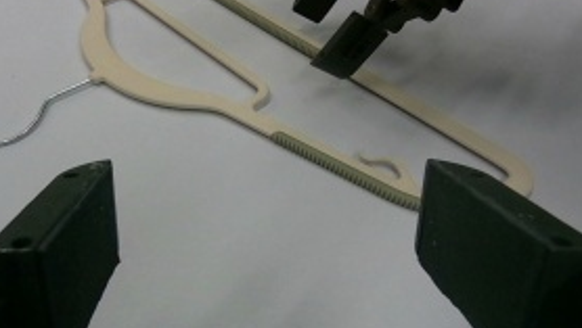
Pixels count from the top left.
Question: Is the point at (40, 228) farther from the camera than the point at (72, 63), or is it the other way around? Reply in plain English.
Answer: The point at (72, 63) is the farther one.

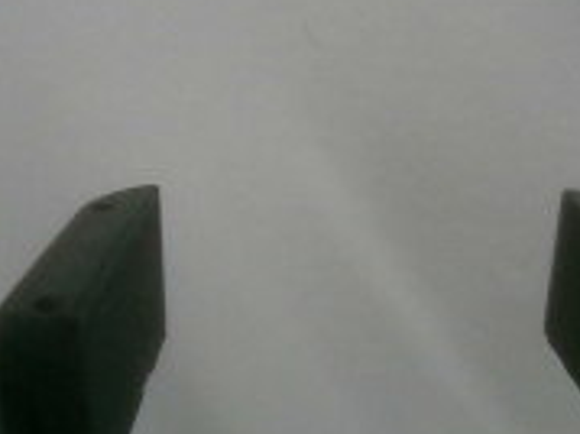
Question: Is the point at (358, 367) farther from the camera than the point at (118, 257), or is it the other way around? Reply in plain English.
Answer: The point at (358, 367) is the farther one.

